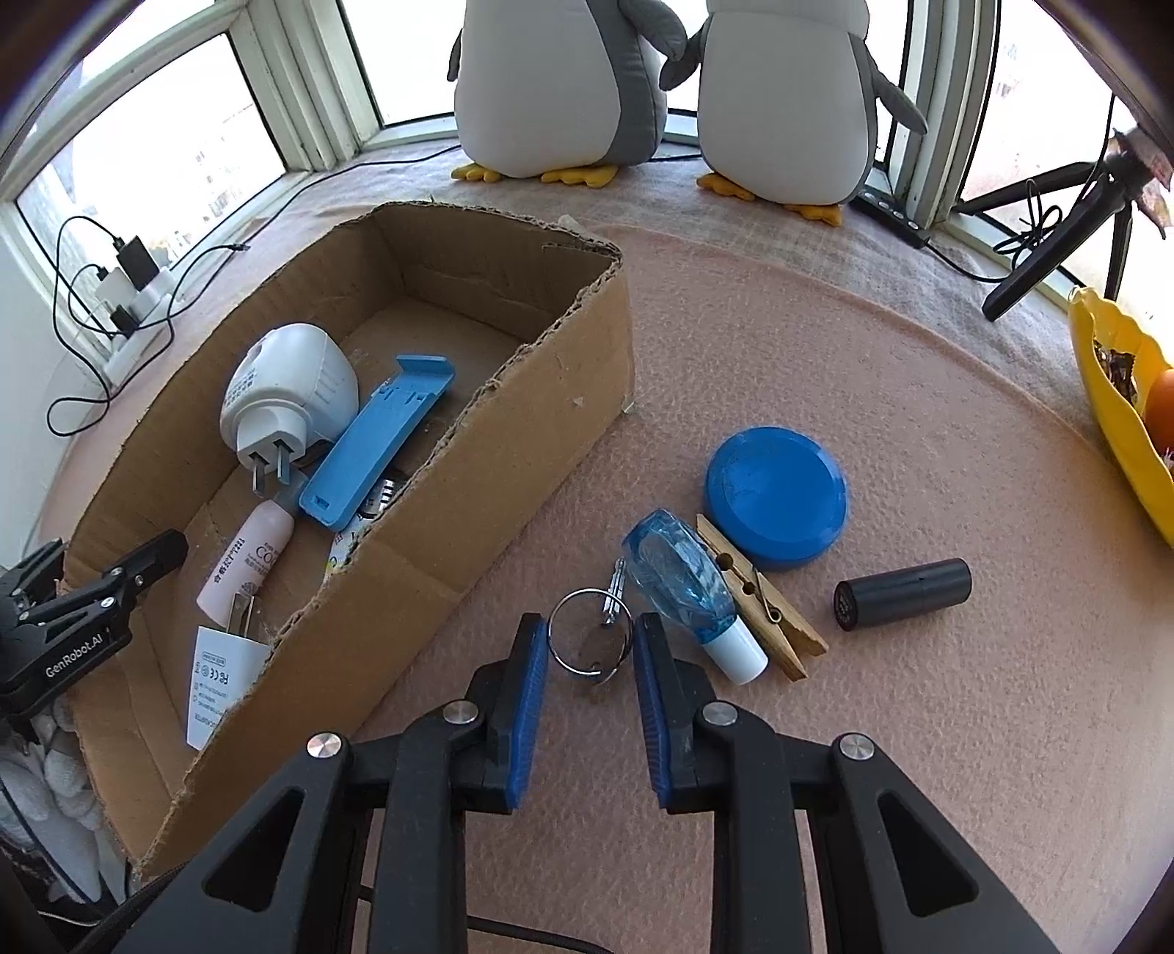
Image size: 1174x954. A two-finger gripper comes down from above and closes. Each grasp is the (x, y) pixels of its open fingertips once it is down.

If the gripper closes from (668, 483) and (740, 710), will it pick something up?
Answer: No

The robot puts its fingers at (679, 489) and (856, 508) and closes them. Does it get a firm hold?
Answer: Yes

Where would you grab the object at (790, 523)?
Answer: [[651, 635], [847, 476]]

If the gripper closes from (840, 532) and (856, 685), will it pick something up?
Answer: No

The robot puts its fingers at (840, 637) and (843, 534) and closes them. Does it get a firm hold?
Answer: No

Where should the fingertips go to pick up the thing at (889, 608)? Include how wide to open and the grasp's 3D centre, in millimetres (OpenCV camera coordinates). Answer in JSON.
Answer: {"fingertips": [[887, 547], [908, 654]], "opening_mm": 38, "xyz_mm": [104, 30, 124]}

